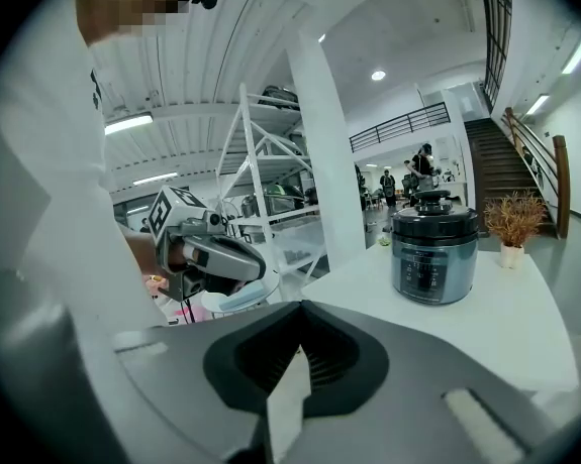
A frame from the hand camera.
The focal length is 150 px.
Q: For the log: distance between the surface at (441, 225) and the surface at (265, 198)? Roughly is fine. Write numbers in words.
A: One hundred three centimetres
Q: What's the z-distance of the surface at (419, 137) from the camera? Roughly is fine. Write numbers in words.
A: Three hundred eighty-six centimetres
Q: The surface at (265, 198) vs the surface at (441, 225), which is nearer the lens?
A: The surface at (441, 225)
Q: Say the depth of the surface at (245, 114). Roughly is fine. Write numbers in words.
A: Eighty-seven centimetres
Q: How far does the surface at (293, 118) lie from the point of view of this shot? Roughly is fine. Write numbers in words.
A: One hundred twenty-one centimetres
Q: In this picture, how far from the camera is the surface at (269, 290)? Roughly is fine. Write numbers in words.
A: Eighty centimetres
